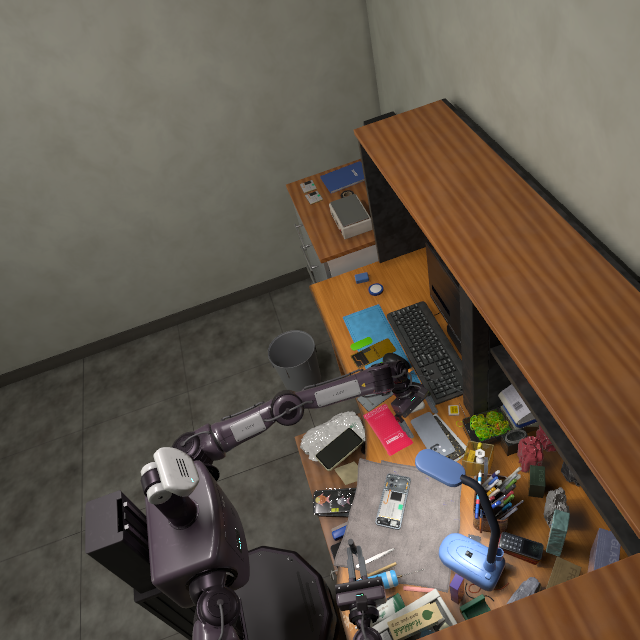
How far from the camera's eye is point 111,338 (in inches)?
135.82

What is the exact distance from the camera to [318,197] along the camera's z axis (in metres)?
2.656

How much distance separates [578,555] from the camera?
1.510m

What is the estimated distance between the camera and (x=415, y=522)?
1649mm

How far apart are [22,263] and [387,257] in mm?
1901

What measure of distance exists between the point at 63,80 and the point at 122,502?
189.6cm

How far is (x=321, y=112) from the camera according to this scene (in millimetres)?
2853

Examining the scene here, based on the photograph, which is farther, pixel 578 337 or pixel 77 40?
pixel 77 40

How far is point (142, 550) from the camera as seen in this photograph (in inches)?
54.95

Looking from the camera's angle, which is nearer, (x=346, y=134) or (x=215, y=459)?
(x=215, y=459)

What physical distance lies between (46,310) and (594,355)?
9.527ft

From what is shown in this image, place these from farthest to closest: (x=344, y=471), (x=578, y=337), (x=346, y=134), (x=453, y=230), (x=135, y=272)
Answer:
(x=135, y=272) → (x=346, y=134) → (x=344, y=471) → (x=453, y=230) → (x=578, y=337)

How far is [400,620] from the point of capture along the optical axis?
56.29 inches

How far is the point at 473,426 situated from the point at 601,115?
3.084 ft

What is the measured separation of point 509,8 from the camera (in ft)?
4.799

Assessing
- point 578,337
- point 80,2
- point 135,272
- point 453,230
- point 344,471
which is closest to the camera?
point 578,337

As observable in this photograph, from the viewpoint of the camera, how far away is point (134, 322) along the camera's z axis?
3.428 m

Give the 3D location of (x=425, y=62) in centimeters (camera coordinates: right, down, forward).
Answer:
(39.2, -95.6, 213.0)

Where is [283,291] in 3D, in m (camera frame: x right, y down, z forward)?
(-0.225, -0.175, 3.531)

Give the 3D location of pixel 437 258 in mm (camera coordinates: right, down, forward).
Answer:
(390, -204, 1905)

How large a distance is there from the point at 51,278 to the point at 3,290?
250 millimetres

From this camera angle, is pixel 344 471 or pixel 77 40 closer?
pixel 344 471

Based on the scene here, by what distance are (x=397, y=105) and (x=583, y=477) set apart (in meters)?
1.910
